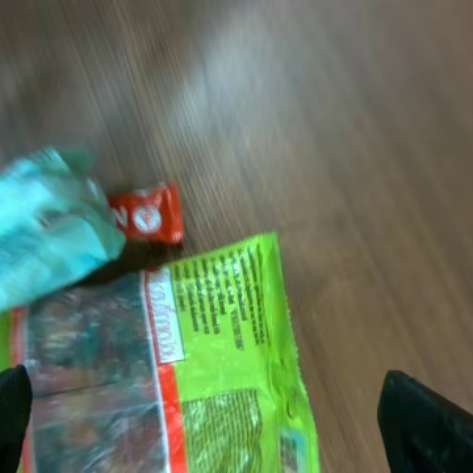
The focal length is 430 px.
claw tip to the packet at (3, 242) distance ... 152 millimeters
